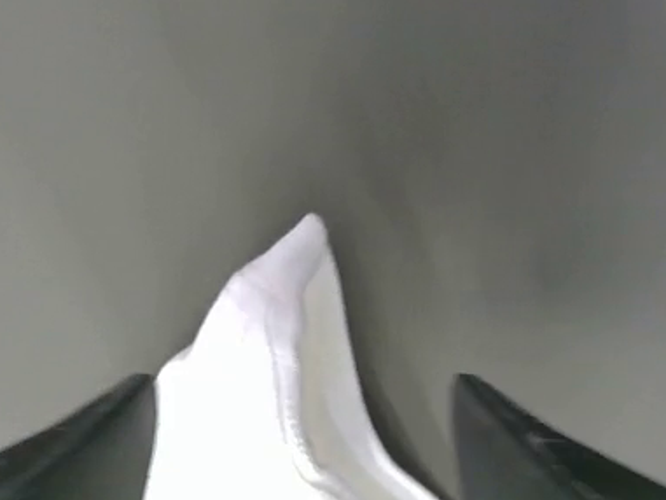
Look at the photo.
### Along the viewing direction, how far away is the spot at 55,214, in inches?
Close to 8.1 in.

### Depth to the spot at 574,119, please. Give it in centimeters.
The spot at 574,119 sits about 14.8 cm away.

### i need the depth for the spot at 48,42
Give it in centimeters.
Its depth is about 18.7 cm.

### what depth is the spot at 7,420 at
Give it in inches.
I'd say 9.6 in.

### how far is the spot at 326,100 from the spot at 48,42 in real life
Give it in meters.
It's about 0.081 m.

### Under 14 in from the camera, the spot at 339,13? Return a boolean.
True

